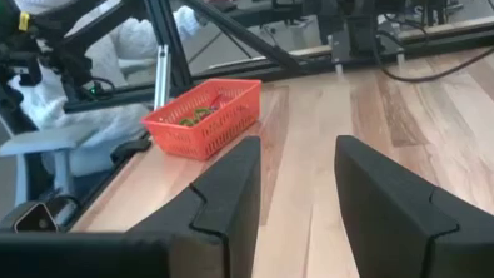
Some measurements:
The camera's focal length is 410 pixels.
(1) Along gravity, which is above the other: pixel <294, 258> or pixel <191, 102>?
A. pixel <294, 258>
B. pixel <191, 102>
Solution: B.
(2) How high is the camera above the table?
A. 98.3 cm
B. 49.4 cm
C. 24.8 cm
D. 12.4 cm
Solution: C.
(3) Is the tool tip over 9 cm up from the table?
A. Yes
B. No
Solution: A.
